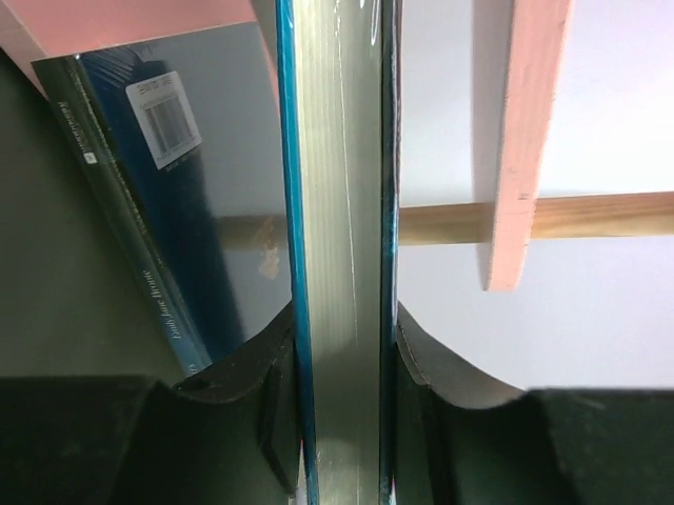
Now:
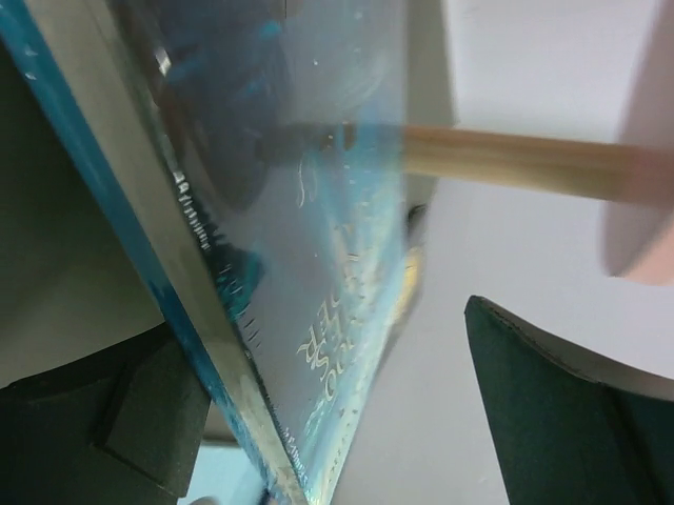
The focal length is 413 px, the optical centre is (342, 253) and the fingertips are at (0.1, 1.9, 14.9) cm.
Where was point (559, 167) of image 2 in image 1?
[439, 225]
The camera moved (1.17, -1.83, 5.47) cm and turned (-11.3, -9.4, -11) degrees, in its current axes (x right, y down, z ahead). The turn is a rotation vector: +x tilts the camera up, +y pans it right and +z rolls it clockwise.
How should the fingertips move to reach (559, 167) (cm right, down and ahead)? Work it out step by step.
In image 1: (439, 225)
Lens distortion: too large to triangulate
Depth ≈ 21.6 cm
Right of the camera ≈ 11.5 cm
Down from the camera ≈ -4.5 cm
From the fingertips = (right, down, depth) - fingertips = (11.5, -4.5, 21.6) - (0.1, 1.9, 14.9) = (11.4, -6.4, 6.7) cm
Is that point where the fingertips would close? no
